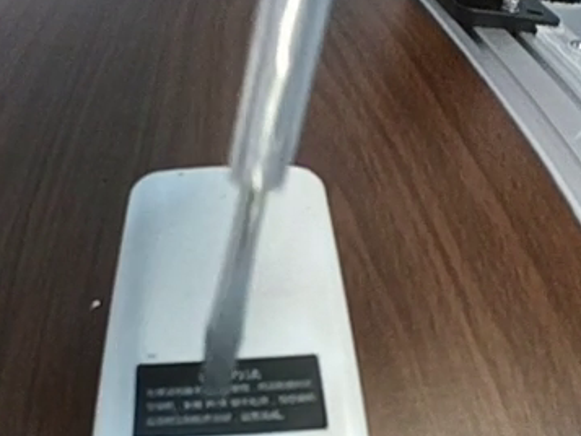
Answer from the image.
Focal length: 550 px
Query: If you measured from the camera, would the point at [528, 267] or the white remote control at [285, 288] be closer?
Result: the white remote control at [285, 288]
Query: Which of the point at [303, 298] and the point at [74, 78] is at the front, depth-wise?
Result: the point at [303, 298]
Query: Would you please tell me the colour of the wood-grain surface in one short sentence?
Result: The wood-grain surface is brown.
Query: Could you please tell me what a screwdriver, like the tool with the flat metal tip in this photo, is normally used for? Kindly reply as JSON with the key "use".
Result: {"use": "turning screws to tighten or loosen them"}
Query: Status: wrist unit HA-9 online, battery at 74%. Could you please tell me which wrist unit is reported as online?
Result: Wrist unit HA-9
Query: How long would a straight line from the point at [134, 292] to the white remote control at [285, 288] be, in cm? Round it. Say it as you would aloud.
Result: three centimetres
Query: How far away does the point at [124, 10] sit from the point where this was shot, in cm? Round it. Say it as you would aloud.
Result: twenty-nine centimetres
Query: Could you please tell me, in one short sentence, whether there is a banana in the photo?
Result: No, there is no banana in the photo.
